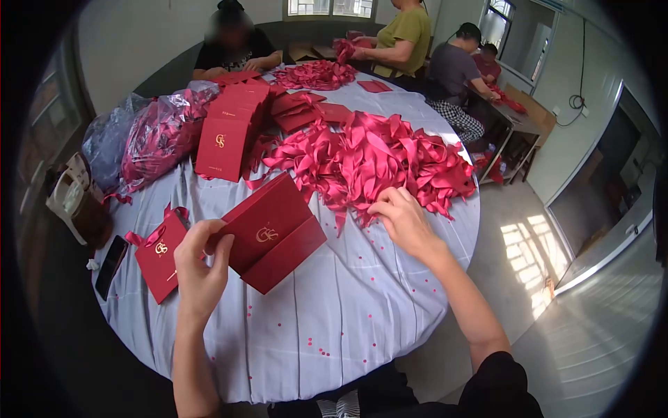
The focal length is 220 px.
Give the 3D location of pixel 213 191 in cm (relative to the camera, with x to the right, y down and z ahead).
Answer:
(-29.2, -4.6, 42.0)

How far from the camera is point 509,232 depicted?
4.676ft

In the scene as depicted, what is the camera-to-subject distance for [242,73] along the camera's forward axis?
22.93 inches

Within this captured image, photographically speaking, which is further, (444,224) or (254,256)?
(444,224)

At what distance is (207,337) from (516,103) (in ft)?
8.07

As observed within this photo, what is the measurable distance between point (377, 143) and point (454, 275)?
27.7cm

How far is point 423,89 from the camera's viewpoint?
4.455 feet

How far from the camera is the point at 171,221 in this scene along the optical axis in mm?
332

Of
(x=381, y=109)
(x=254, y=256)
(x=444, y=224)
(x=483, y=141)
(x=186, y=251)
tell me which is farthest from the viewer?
(x=483, y=141)

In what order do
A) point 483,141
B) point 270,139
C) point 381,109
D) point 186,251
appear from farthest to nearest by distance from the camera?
point 483,141 > point 381,109 > point 270,139 > point 186,251

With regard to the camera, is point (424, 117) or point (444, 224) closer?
point (444, 224)

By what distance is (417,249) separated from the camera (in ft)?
1.01

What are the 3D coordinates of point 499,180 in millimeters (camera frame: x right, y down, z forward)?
(1422, -292, 1563)

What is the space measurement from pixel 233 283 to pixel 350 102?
674 mm

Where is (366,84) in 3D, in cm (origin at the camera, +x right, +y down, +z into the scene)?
(9.9, -55.6, 81.9)

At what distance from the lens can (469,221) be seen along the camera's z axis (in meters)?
0.43

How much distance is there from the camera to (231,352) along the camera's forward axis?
241mm

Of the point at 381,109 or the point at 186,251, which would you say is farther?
the point at 381,109

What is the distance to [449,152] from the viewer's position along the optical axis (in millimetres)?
480

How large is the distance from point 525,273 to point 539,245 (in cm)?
42.4

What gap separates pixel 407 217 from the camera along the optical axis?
315 millimetres

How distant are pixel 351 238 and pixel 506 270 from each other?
158.9 cm

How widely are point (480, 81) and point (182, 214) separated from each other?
5.547ft
